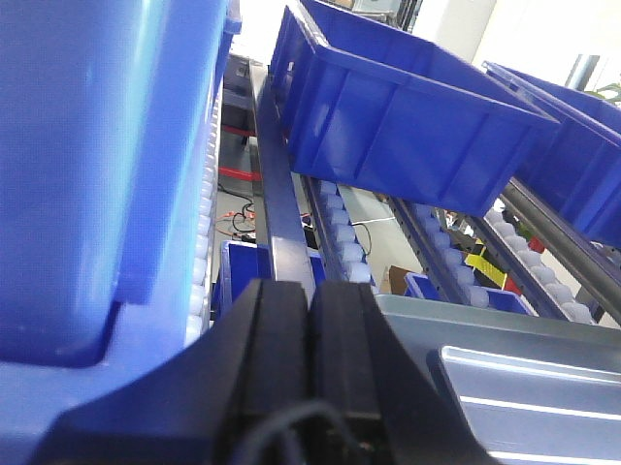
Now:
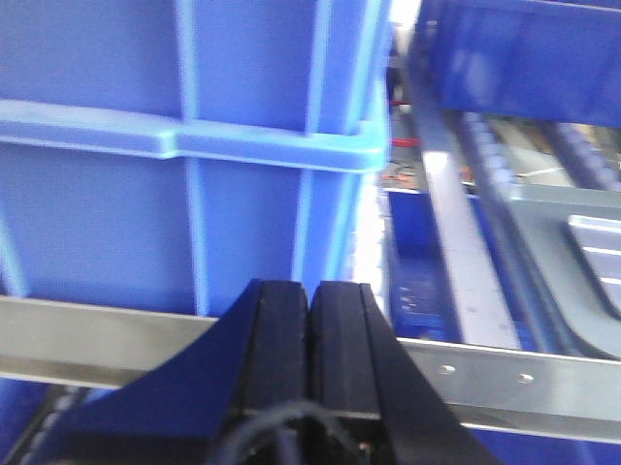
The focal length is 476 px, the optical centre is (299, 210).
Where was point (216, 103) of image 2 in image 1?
out of view
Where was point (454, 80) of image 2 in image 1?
[311, 145]
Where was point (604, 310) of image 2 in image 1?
out of view
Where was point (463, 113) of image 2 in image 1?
[317, 181]
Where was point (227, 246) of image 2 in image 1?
out of view
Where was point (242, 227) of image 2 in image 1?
out of view
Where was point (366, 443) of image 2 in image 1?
on the gripper
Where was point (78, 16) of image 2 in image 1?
out of view
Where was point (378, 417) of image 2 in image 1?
on the gripper
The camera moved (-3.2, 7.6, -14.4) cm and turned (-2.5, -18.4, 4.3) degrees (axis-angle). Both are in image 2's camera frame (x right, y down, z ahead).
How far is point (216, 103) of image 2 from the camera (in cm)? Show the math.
In image 1: out of view, so can't triangulate
Estimated depth ≈ 25.8 cm
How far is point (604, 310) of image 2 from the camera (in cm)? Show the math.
In image 1: out of view, so can't triangulate
Estimated depth ≈ 38.6 cm
